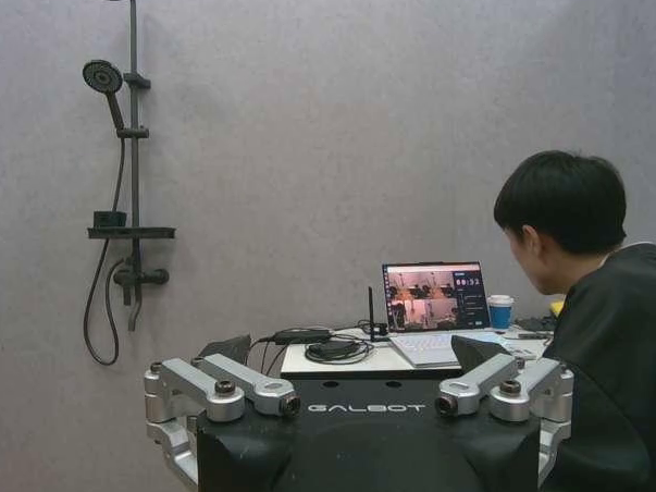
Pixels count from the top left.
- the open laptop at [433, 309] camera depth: 1.37 metres.
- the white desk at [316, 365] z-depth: 1.14 metres.
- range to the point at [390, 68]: 1.60 metres.
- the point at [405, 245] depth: 1.61 metres.
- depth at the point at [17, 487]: 1.61 metres.
